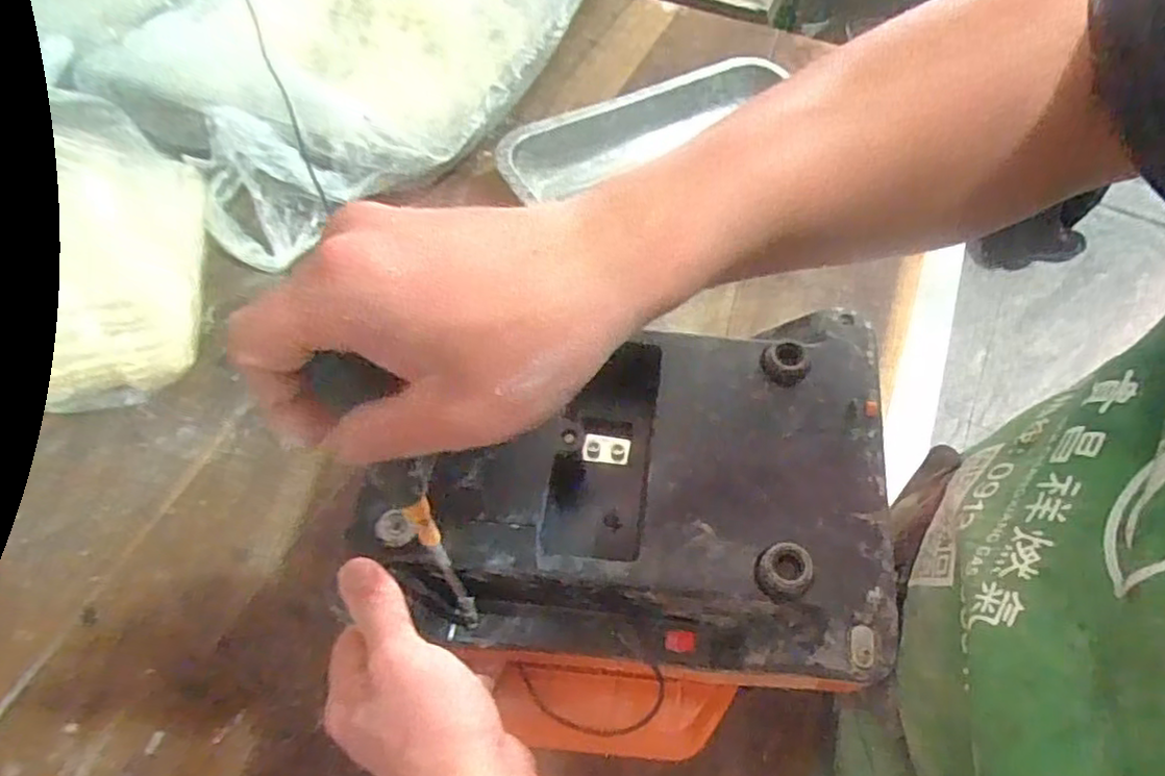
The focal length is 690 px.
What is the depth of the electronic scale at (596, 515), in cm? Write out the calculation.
Endpoints: (348, 536), (890, 536)
Real size ~ 32.7 cm
Size in pixels = 890 - 348 = 542 px
Depth = focal length * real size / size in pixels = 690 * 32.7 / 542 = 41.6 cm
